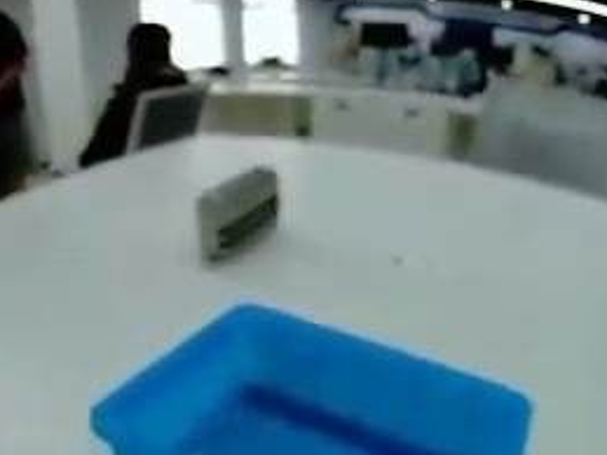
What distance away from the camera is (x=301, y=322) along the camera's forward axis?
0.870 feet

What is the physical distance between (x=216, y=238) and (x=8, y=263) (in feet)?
0.813

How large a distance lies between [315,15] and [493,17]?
2229 millimetres

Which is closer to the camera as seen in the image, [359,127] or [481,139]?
[481,139]

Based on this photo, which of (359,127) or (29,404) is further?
(359,127)

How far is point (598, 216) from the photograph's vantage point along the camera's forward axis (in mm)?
719

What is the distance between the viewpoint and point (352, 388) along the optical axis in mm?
252

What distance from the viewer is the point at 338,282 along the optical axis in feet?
1.421

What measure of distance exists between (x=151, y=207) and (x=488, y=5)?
565.9 cm

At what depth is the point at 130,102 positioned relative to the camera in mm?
1665

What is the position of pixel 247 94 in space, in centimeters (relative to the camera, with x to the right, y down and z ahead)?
(-39.7, -102.0, 366.4)

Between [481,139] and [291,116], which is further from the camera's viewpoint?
[291,116]

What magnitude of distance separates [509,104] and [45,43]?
12.054ft

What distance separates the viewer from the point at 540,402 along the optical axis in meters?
0.284

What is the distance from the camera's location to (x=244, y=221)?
19.39 inches

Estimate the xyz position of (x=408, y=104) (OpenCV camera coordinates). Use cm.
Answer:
(56.6, -68.0, 258.4)

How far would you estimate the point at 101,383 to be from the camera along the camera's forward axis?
288 millimetres

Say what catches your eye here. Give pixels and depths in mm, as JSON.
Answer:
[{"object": "container", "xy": [310, 451], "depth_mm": 238}]
